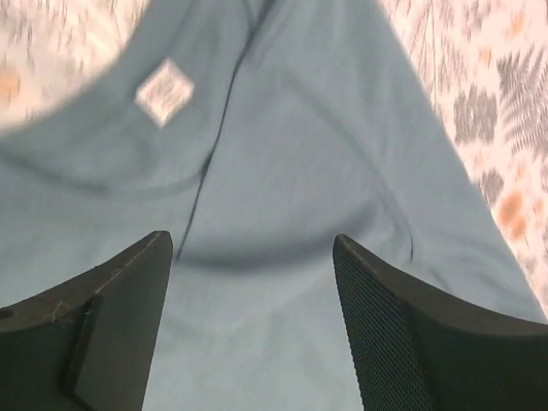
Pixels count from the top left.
Is the spot at pixel 255,354 less than 50 cm away from where the picture was taken? Yes or no? Yes
What depth would a depth sensor at the camera report for the shirt at 281,149? Reply in plain English. About 26.9 cm from the camera.
Say the depth of the spot at pixel 39,406. Reply in plain English. Looks like 6.3 cm.
Which of the spot at pixel 144,111 and the spot at pixel 329,283 is at the greater distance from the camera? Reply in plain English. The spot at pixel 329,283 is the farther one.
Measure the shirt at 281,149 to the spot at pixel 144,111, straight line. Reply in plain English. Close to 9.4 cm.
Nearer to camera: the spot at pixel 379,24, or the spot at pixel 444,168? Reply in plain English. The spot at pixel 379,24 is closer.
From the spot at pixel 444,168, how far is the spot at pixel 379,24? Reply in plain English. Roughly 15.0 cm in a straight line.
How far would I have to move to get from the spot at pixel 374,292 to the spot at pixel 255,354 in a straight line? Reply in plain English. It comes to 24.2 cm.
